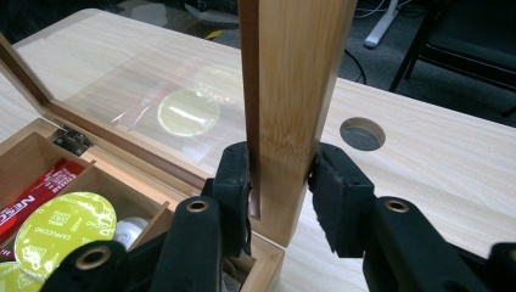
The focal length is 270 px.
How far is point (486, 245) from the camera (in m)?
0.22
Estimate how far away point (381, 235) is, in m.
0.06
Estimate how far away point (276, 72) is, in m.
0.07
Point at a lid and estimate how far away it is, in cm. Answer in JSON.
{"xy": [133, 82], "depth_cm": 36.2}
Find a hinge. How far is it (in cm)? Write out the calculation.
Position in the image: (72, 141)
Opposite edges: (68, 149), (78, 132)
Span in the image = √((78 - 68)² + (149 - 132)²) = 20 px
Actual span ≈ 1.6 cm
Depth = focal length × actual span / span in the image = 270 × 1.6 / 20 = 21.6 cm
